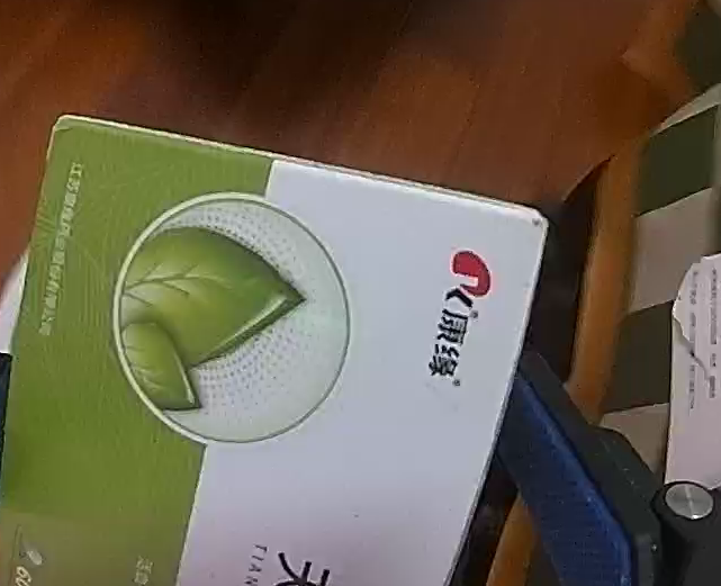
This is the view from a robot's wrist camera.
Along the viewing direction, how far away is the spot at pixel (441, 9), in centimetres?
83.5
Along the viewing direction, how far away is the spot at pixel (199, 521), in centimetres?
9.5
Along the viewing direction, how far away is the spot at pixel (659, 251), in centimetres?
44.5
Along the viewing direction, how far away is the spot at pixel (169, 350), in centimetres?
9.5
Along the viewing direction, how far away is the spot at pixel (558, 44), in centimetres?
88.6
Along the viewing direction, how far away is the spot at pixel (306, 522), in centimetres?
9.3
